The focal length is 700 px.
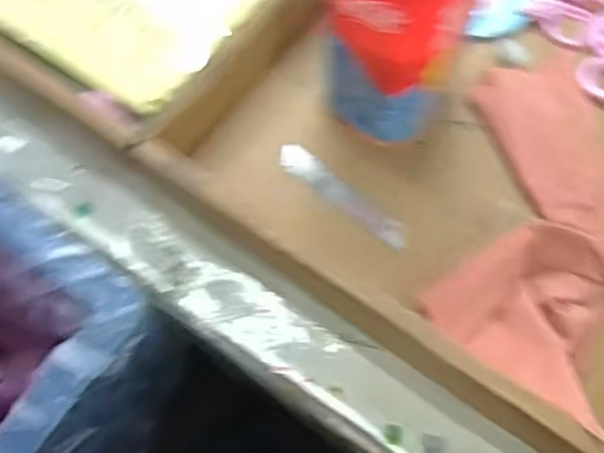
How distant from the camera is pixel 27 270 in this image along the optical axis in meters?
0.43

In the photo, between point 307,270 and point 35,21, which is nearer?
point 307,270

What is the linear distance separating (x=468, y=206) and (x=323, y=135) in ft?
0.36

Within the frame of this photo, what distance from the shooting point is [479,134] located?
1.568ft

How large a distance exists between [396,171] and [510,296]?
115 millimetres

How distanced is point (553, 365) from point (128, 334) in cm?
24.4

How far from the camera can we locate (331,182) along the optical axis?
18.23 inches

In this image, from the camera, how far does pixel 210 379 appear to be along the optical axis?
0.62 meters

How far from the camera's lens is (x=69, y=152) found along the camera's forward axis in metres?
0.48

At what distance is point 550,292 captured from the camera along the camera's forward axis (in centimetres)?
42.3

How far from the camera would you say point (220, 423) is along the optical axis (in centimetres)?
62.3

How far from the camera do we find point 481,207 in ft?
1.51

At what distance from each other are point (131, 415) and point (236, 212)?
0.16m

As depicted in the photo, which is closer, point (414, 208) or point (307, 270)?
point (307, 270)

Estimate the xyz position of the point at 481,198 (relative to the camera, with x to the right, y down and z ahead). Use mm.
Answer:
(122, -19, 462)

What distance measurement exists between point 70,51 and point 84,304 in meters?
0.16

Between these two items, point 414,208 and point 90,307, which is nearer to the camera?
point 90,307

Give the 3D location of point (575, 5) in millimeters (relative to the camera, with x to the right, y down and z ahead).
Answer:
(209, -169, 515)

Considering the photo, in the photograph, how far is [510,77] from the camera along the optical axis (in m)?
0.50

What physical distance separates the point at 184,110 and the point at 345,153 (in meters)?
0.11

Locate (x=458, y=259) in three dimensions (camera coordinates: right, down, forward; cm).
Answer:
(10.1, 2.0, 44.2)
